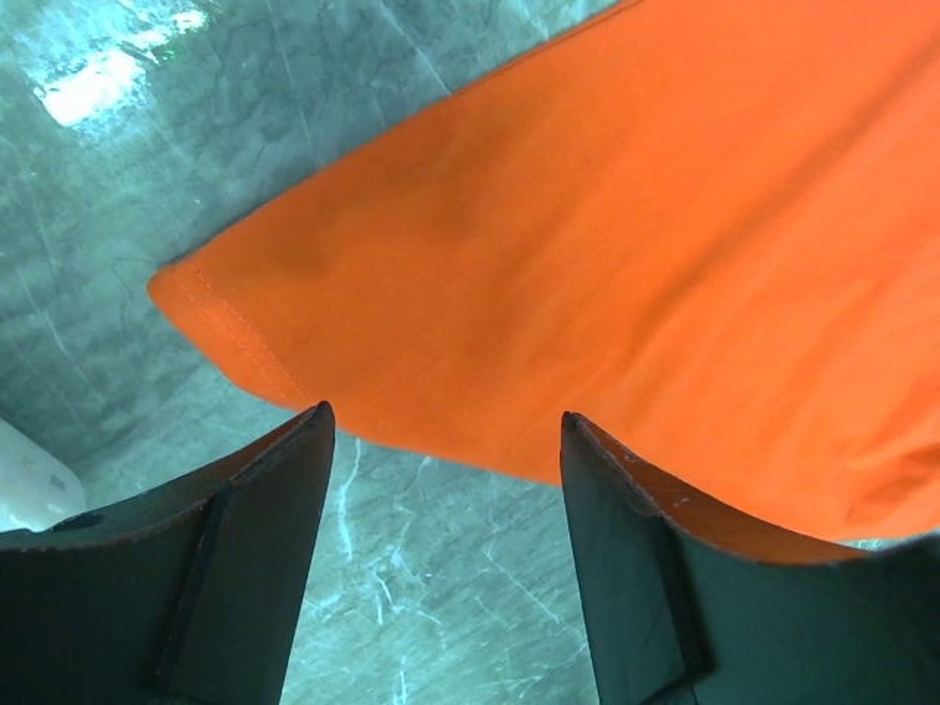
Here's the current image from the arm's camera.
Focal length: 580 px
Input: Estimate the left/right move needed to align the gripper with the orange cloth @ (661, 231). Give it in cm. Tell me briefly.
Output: 7.9 cm to the right, roughly.
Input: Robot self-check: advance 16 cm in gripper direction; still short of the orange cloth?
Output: nope
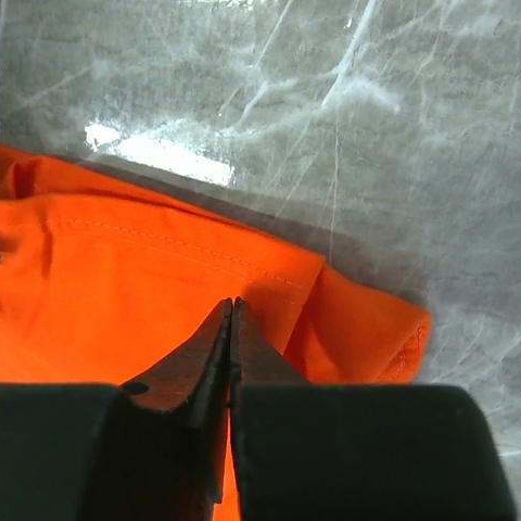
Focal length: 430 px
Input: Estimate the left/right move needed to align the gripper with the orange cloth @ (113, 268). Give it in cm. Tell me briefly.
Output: 5.3 cm to the left, roughly.
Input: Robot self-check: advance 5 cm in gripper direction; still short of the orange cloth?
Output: nope
